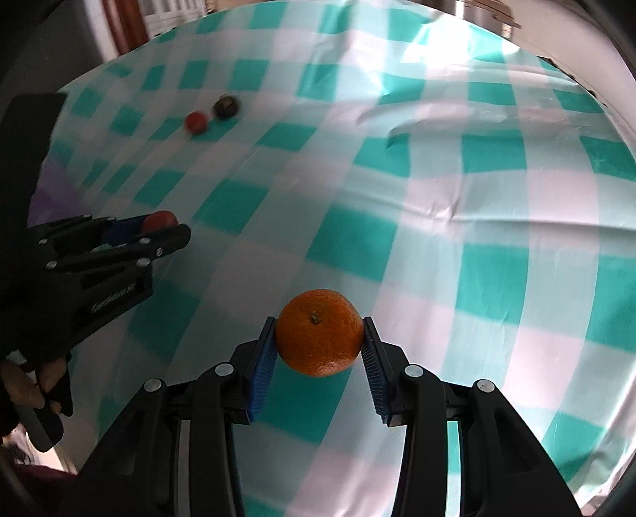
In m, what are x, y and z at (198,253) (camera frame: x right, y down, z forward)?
(-0.098, -0.009, 0.181)

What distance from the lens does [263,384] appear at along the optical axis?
82 mm

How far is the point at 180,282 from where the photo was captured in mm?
169

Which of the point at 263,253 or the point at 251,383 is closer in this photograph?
the point at 251,383

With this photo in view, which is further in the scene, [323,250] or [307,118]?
[307,118]

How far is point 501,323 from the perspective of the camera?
0.452 feet

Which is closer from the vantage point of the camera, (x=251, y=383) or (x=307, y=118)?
(x=251, y=383)

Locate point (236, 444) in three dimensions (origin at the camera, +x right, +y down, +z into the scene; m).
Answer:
(-0.052, 0.112, 0.115)

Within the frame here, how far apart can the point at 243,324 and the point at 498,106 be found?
0.976 ft

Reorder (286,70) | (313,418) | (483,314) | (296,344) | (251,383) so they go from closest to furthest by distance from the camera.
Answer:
(251,383)
(296,344)
(313,418)
(483,314)
(286,70)

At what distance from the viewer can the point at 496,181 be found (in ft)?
0.464

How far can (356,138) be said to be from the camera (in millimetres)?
241

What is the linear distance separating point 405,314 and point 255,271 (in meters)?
0.107

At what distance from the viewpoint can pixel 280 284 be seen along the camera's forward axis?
0.165 metres

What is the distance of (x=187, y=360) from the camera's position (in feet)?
0.462

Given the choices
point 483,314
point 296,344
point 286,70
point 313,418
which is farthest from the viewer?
point 286,70

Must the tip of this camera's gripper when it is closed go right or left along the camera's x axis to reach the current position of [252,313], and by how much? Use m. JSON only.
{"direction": "left", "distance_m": 0.046}

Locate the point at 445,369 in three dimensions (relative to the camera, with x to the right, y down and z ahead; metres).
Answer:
(0.080, 0.067, 0.132)

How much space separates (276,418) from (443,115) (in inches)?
11.53

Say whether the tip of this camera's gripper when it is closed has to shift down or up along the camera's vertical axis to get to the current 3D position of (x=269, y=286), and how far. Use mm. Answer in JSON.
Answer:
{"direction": "up", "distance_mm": 22}

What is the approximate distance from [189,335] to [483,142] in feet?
0.892

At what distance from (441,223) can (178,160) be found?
0.968 ft

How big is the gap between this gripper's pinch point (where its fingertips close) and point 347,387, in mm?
40

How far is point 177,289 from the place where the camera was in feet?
0.545

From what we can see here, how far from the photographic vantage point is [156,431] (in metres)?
0.045

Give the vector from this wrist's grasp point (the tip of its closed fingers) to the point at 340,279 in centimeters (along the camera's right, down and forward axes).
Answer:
(1.3, -2.6, 3.6)

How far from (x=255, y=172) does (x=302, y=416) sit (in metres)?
0.209
